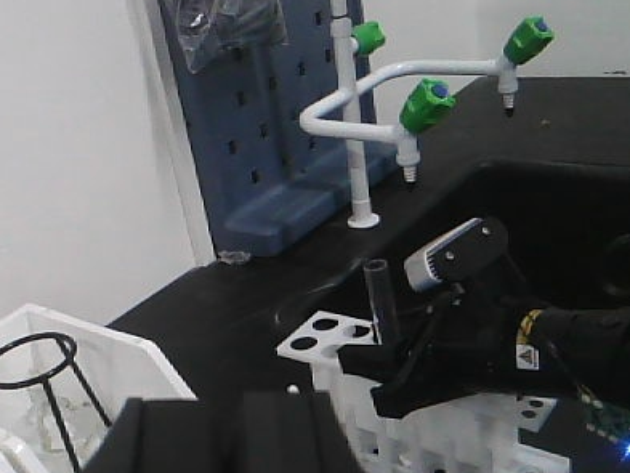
### How much distance separates the camera from the surface at column 311, row 427? Answer in cm. No need to be exact.
12

### Tell me the distance between the camera and the surface at column 507, row 222. Answer in cm. No need to be exact.
122

### Calculate the distance from the surface at column 311, row 271 to the surface at column 252, row 359. Answer in cm. No need to be exact.
19

### Quick one: depth of the surface at column 486, row 133? Answer in cm. No need to be exact.
135

### Check: the surface at column 234, row 172 nearer than 80 cm to camera?
no

### For this image, determine the depth of the surface at column 311, row 271. Answer in cm. No need to be exact.
101

### Which one is deeper in the image, the surface at column 252, row 359 or the surface at column 335, row 95?
surface at column 335, row 95

